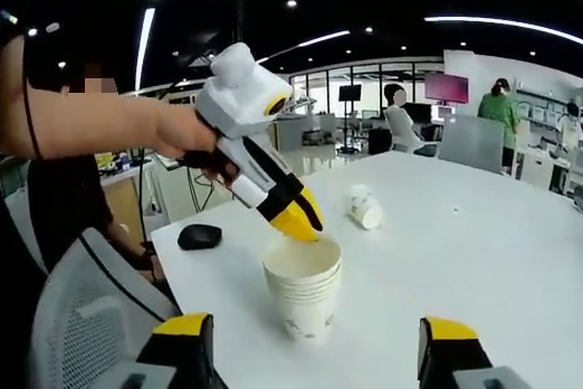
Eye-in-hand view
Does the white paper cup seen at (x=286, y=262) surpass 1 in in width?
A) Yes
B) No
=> A
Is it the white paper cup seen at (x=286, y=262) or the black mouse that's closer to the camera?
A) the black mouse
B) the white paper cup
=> B
